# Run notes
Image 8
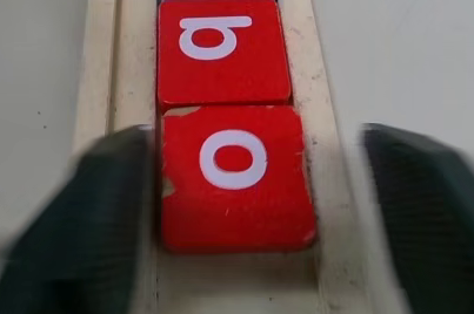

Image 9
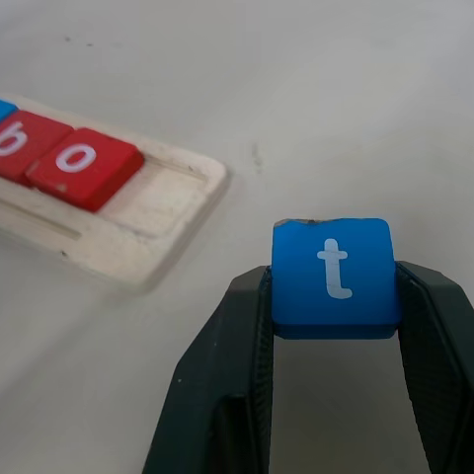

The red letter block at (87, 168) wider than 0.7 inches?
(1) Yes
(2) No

(1) Yes

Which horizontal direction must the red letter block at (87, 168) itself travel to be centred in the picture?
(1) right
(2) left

(1) right

